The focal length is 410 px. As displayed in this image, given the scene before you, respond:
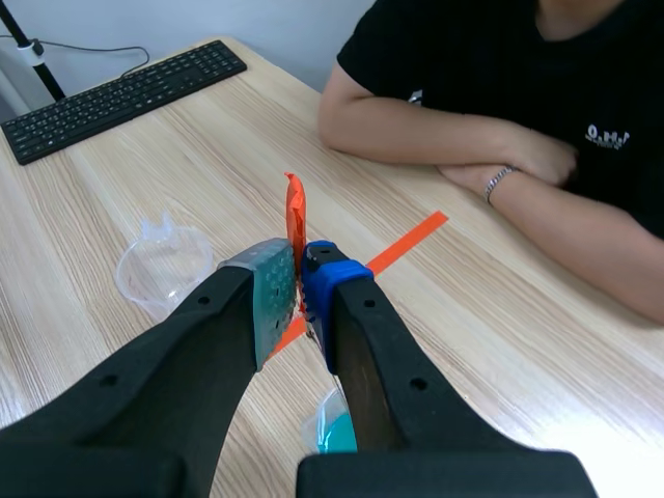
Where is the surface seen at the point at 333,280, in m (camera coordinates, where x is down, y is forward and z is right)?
(0.008, 0.100, -0.001)

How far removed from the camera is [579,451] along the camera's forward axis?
14.23 inches

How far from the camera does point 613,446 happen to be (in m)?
0.363

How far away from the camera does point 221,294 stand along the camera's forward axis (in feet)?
0.297

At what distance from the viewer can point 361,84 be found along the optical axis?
1.758 ft

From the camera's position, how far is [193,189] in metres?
0.589

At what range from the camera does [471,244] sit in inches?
19.85

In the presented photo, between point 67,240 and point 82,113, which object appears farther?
point 82,113

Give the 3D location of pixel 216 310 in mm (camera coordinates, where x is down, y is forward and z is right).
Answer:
(13, 85, -25)

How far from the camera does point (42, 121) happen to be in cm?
68.2

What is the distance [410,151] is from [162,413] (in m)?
0.525

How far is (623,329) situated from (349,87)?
433mm

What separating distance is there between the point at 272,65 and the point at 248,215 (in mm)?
380

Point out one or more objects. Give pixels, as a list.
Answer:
- clip (295,218)
- blue beaker (330,430)

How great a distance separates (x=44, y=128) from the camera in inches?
26.45

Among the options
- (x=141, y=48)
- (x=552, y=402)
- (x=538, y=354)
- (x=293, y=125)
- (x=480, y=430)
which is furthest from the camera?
(x=141, y=48)

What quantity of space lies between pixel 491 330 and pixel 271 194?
1.102ft

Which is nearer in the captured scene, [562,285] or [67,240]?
[562,285]
